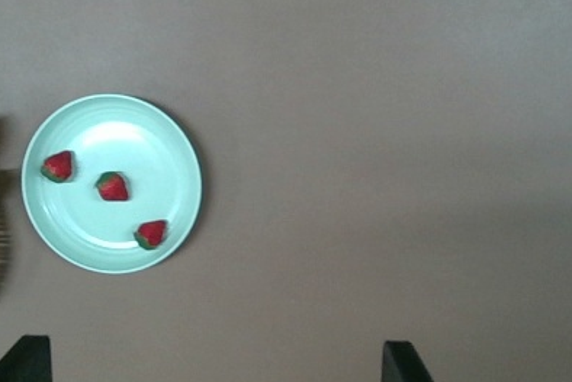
Operator: The pale mint-green plate — how wide is it in reality? Measure in m. Reply in plain English.
Robot: Measured across, the pale mint-green plate comes to 0.198 m.
